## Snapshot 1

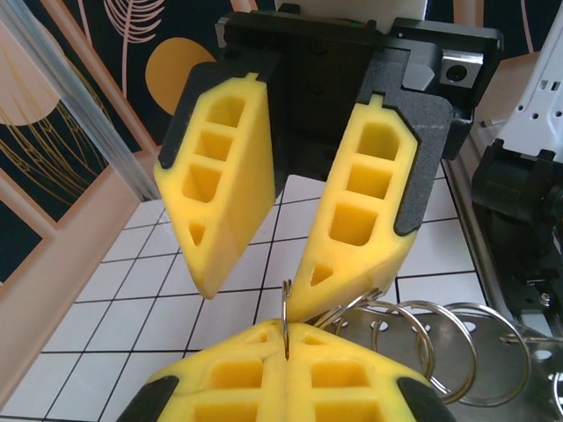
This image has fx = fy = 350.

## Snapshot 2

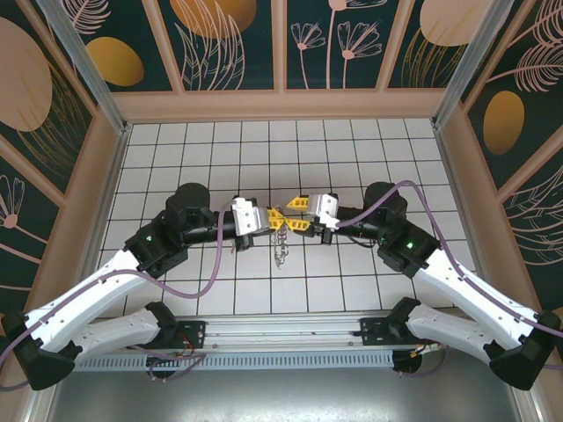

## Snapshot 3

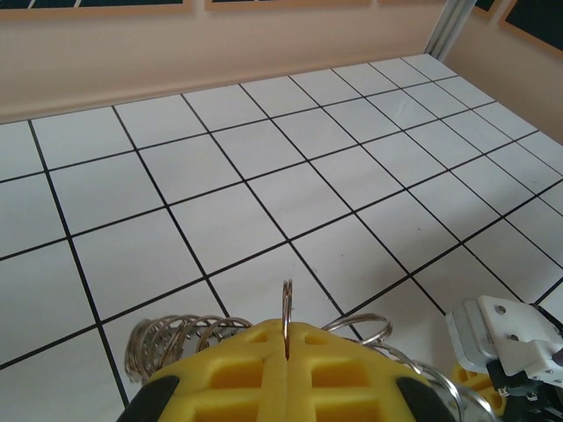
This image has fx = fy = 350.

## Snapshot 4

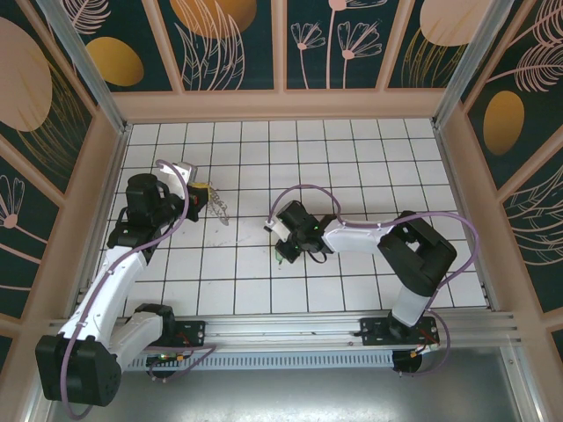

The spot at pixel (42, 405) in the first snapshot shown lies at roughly 51.4cm from the camera.
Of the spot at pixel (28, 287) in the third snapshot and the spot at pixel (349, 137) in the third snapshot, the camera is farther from the spot at pixel (349, 137) in the third snapshot.
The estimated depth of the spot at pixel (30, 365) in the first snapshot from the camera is 58.7cm.
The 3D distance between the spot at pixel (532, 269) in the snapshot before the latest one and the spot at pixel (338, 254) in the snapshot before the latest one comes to 25.2cm.
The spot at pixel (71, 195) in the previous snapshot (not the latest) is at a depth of 37.4cm.
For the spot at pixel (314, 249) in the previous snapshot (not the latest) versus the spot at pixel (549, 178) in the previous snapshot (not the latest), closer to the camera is the spot at pixel (314, 249) in the previous snapshot (not the latest).
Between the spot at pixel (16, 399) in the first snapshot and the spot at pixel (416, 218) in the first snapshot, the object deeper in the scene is the spot at pixel (16, 399) in the first snapshot.
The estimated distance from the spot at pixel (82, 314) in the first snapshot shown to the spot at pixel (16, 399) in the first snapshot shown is 15.1cm.
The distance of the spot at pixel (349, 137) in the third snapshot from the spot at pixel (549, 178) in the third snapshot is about 34.1cm.
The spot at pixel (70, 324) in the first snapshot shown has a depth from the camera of 63.0cm.
